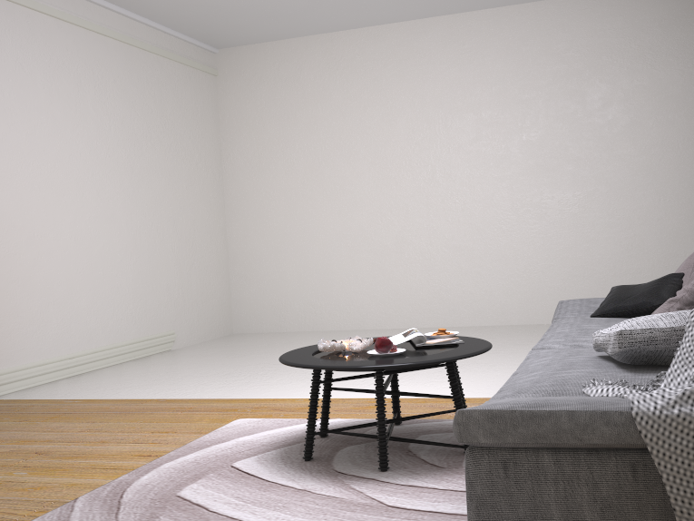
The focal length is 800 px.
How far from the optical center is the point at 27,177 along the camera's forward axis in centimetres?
622

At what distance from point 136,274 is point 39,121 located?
1.71m

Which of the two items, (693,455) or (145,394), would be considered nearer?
(693,455)

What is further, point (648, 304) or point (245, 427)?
point (245, 427)

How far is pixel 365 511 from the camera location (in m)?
2.73

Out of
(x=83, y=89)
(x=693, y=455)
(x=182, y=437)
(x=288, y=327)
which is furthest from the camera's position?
(x=288, y=327)

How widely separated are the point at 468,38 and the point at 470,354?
221 inches

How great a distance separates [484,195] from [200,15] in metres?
3.31

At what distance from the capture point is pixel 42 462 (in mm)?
3788

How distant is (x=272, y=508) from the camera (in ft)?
9.28

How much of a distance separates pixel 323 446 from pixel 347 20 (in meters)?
5.62

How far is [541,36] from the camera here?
7.90 metres

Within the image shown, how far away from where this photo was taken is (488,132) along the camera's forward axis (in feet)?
26.6

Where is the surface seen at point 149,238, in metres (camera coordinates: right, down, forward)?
(-1.87, -0.21, 7.70)

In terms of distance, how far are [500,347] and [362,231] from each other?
2.52 meters

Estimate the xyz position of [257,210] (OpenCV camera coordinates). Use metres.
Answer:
(-1.00, -0.56, 9.02)

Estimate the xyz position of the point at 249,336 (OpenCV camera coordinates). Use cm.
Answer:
(-105, 82, 877)

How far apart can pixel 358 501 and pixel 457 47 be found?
6243 millimetres

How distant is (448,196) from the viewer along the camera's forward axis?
27.2 feet

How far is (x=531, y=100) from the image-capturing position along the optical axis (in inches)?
313

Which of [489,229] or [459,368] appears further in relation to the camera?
[489,229]

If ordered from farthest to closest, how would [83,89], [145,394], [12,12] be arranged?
[83,89] → [12,12] → [145,394]

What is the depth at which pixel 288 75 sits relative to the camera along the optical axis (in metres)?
8.83
